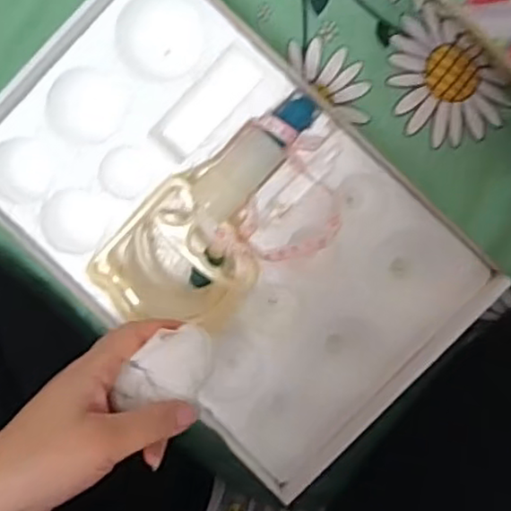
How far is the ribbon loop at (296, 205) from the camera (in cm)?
46.1
